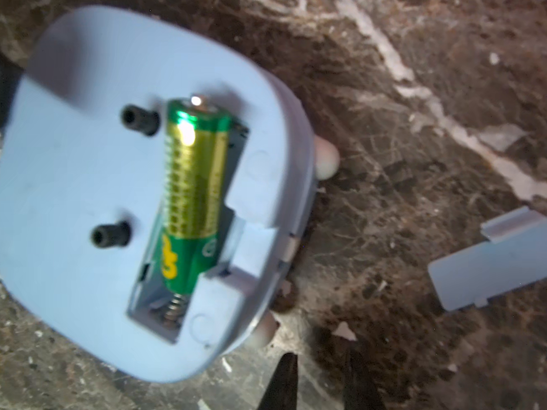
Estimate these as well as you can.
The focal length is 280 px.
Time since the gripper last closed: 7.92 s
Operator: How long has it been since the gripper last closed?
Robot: It has been 7.92 s since the gripper last closed.
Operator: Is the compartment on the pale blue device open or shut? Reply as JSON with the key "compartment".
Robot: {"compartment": "open"}
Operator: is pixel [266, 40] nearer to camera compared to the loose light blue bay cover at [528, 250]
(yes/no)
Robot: no
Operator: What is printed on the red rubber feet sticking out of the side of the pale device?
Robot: They're whitish, not red, with no visible print.
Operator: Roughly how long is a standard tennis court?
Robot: About 24 metres (78 feet)
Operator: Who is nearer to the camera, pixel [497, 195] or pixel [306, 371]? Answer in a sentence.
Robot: Of pixel [497, 195] and pixel [306, 371], the shallower in depth is pixel [497, 195].
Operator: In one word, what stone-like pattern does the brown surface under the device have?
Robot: Marbled
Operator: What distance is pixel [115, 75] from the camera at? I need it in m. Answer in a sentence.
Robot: The z-distance from the camera to pixel [115, 75] is 0.084 m.
